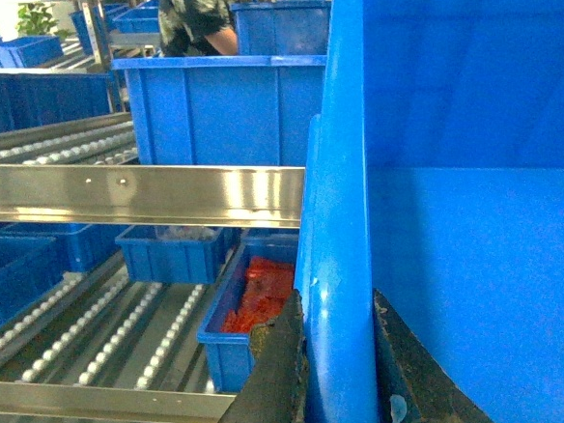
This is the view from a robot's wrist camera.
Let me know the depth of the spot at <265, 127>. Report lengths in centimeters. Tell me briefly. Answer: Estimated at 58.1 centimetres.
Distance of the big blue bin at pixel <224, 109> from the lens in centimeters? Answer in a sentence. Answer: It's 57.7 centimetres away.
What's the camera depth reading for the metal roller-track shelf rack at pixel <147, 191> in centimeters? Tell me briefly. Answer: Looks like 59.0 centimetres.
The spot at <326, 301> is how far from the camera in centimeters? Answer in a sentence. Answer: It's 9.0 centimetres away.
Of the spot at <215, 98> and the spot at <258, 262>, which lies nearer to the camera? Answer in a sentence. Answer: The spot at <215, 98> is closer.
